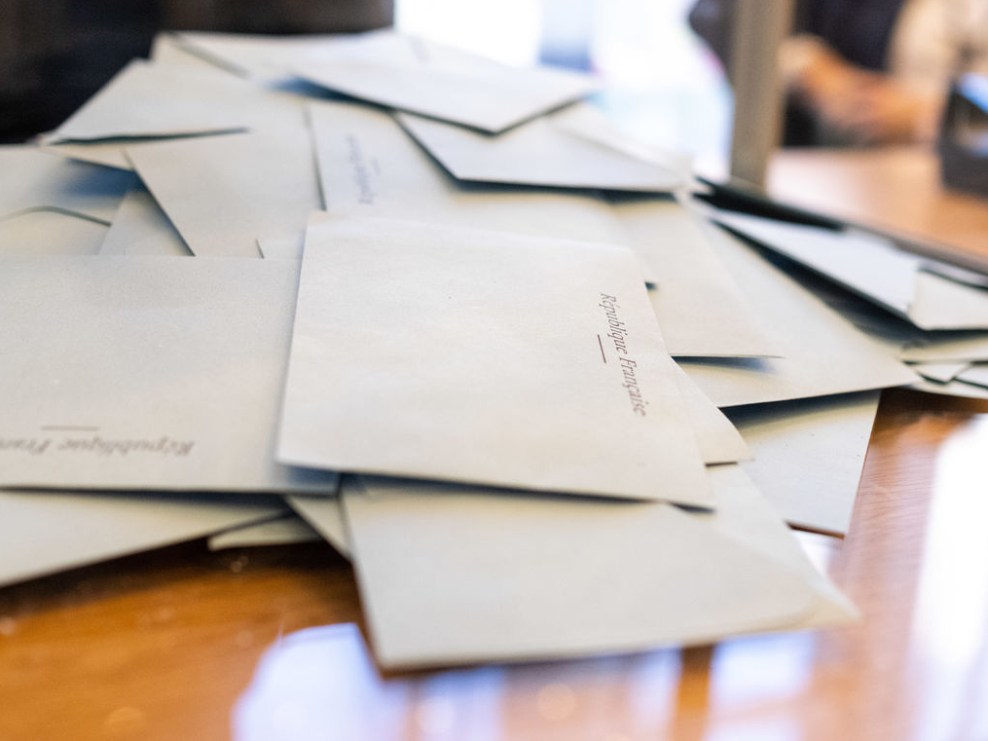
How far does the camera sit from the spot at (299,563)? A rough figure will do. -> 29cm
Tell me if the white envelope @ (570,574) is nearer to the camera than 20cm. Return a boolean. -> false
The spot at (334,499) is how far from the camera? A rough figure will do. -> 29cm
